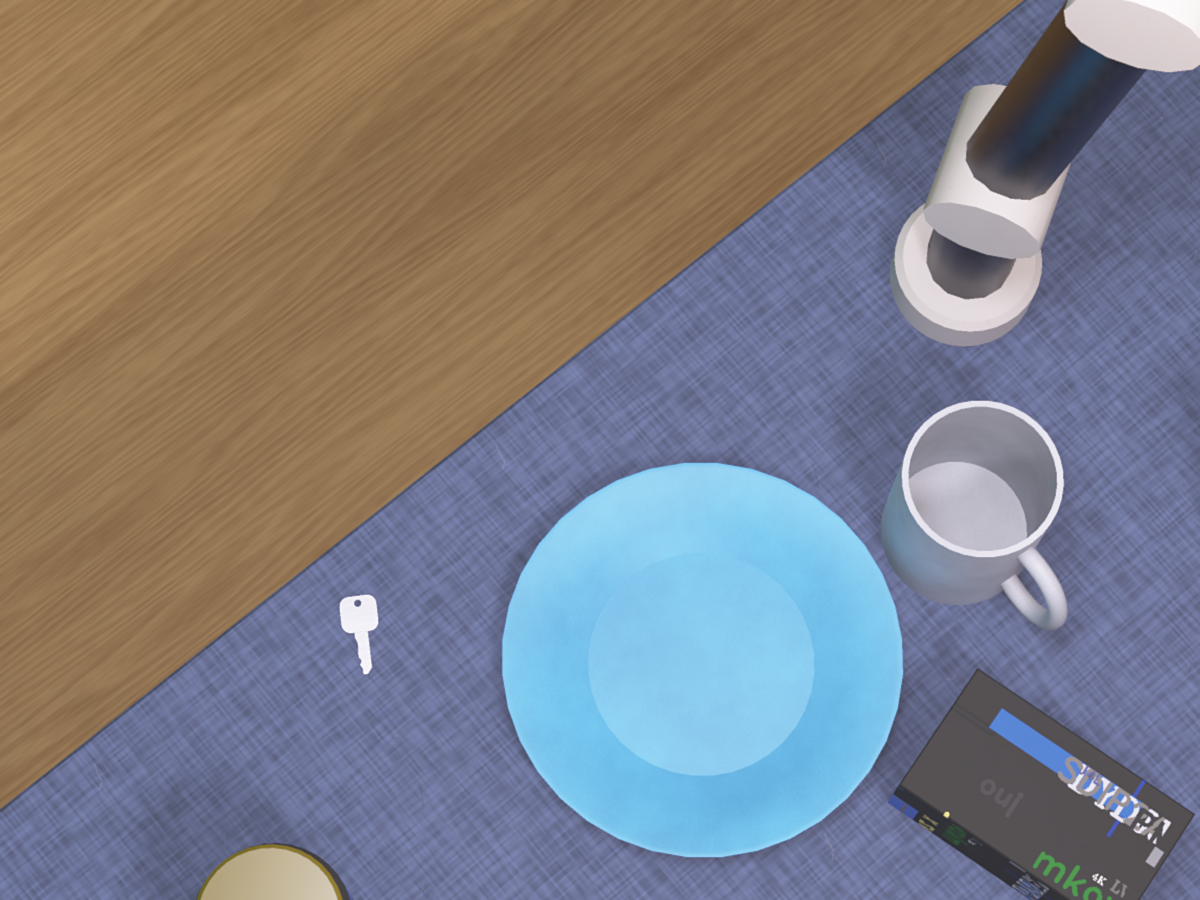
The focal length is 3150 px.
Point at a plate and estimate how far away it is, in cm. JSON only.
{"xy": [702, 660], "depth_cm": 161.3}
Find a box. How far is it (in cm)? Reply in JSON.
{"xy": [1038, 801], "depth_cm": 153.8}
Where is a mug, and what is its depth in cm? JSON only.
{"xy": [977, 505], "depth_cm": 163.5}
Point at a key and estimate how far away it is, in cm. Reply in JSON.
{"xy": [360, 624], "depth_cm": 161.7}
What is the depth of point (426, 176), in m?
2.430
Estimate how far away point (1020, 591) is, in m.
1.596
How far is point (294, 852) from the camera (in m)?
1.463
